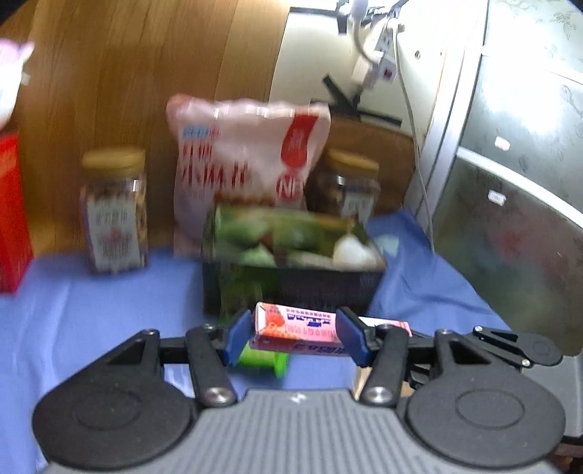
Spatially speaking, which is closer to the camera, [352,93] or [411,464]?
[411,464]

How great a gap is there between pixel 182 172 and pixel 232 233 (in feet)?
0.368

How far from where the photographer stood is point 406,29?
39.5 cm

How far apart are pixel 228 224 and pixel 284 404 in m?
0.329

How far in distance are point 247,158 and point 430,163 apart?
464 mm

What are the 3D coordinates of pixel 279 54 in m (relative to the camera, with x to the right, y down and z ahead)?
(-0.029, -0.309, 0.345)

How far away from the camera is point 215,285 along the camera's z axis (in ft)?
0.875

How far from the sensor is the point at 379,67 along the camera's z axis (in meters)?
0.354

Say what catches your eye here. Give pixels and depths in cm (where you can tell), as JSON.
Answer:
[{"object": "nut jar", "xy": [115, 212], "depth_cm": 27.2}, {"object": "red carton", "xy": [11, 212]}, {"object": "large pink-and-white snack bag", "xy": [248, 157], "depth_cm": 34.5}, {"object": "green packet", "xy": [262, 359], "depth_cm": 22.2}, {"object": "blue cloth", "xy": [91, 299], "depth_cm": 25.5}, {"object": "open dark tin", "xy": [292, 270], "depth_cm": 27.2}]

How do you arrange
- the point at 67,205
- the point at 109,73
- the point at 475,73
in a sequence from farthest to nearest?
the point at 475,73 > the point at 67,205 > the point at 109,73

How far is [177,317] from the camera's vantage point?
277mm

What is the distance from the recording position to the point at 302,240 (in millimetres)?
400

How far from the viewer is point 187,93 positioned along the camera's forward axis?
12.42 inches

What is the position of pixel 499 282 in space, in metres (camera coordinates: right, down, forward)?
(0.437, 0.069, 0.471)

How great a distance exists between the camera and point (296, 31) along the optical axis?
0.331 meters

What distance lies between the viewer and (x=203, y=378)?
0.064 meters

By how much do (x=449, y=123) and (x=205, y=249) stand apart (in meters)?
0.596

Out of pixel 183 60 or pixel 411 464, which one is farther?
pixel 183 60
